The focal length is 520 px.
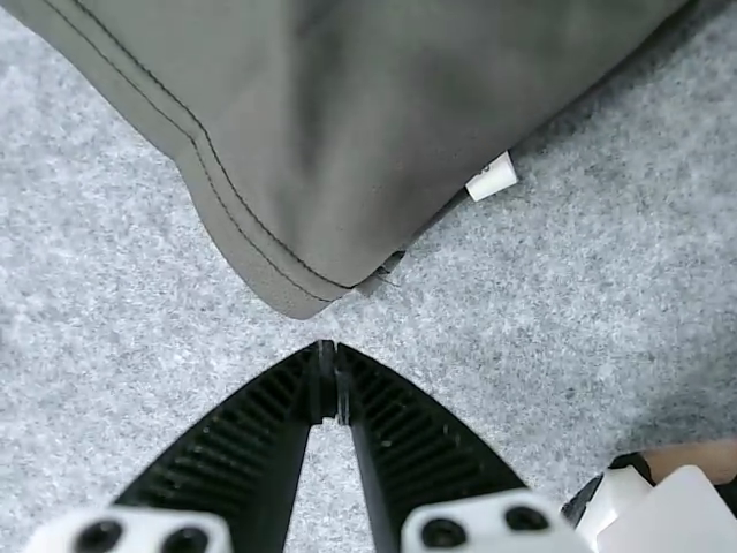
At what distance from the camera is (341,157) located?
0.529 ft

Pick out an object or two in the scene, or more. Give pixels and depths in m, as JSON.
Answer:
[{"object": "olive shirt", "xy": [344, 128], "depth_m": 0.158}, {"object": "white tag", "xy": [493, 176], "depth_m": 0.157}]

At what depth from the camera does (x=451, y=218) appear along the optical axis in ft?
0.554

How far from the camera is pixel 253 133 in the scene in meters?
0.166

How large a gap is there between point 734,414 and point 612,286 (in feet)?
0.203

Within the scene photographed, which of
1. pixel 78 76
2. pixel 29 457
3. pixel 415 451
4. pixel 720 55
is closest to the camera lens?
pixel 415 451

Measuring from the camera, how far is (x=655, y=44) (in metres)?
0.144

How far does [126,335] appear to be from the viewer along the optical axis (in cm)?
20.4

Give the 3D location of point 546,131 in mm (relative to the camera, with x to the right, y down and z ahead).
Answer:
(57, -41, 157)

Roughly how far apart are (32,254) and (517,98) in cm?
18.1

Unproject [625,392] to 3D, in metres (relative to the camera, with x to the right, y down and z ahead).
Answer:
(0.091, 0.041, 0.178)

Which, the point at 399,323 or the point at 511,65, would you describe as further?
the point at 399,323

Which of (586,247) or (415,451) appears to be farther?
(586,247)

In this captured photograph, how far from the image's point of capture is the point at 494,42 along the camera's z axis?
14.3 centimetres

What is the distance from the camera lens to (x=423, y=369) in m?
0.189

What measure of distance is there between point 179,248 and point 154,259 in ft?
0.036

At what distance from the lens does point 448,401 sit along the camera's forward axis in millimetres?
192

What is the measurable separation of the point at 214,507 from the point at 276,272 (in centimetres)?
10.5
